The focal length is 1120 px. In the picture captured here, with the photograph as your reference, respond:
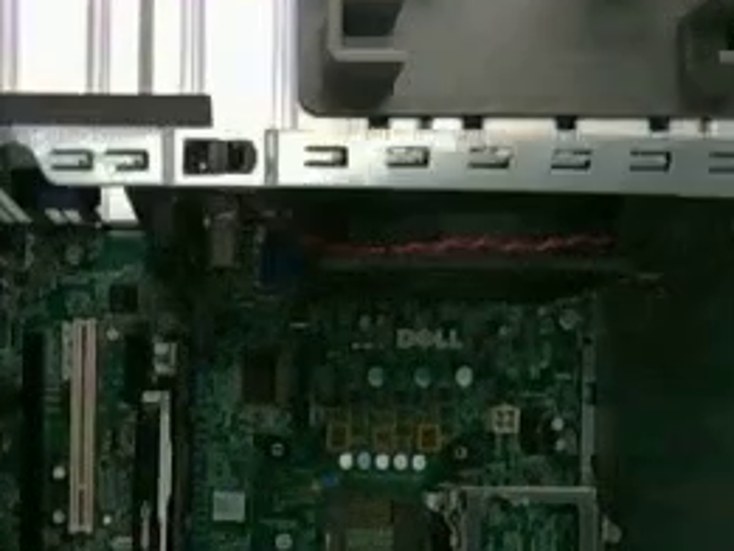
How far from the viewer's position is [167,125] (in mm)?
329

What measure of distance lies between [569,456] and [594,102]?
0.150 meters

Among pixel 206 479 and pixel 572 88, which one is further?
pixel 572 88

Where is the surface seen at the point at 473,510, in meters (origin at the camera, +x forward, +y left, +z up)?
(0.455, -0.043, -0.095)

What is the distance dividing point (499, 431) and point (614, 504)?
0.171ft

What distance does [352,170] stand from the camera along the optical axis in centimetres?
30.9

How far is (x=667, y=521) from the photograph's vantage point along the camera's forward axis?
1.301ft

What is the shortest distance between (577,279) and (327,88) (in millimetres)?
155

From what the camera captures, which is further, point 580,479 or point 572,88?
point 572,88

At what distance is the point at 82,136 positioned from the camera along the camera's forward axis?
0.300m

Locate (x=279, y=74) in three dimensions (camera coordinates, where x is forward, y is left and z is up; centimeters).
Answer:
(49.1, 3.8, 8.5)

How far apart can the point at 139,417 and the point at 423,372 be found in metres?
0.115

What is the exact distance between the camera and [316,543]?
44.8 cm

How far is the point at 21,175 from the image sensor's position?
312 mm

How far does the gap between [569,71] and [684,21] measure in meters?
0.049

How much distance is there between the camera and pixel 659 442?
1.350ft

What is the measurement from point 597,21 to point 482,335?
14.4cm

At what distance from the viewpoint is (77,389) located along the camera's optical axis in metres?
0.434

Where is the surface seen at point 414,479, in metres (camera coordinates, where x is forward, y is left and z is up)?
(0.457, -0.019, -0.083)

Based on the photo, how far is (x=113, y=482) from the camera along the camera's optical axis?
0.438 metres
